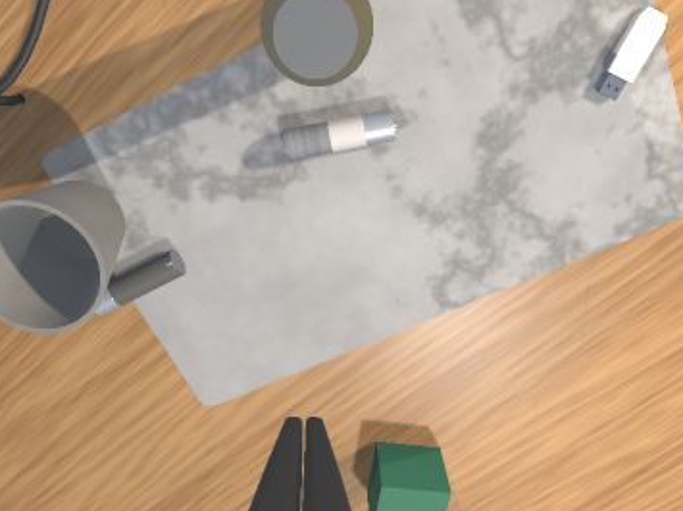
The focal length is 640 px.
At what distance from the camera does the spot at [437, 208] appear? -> 41.3 cm
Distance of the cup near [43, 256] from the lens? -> 39.8 cm
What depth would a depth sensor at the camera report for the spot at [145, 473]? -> 49.0 cm
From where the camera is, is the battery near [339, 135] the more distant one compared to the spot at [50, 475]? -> no
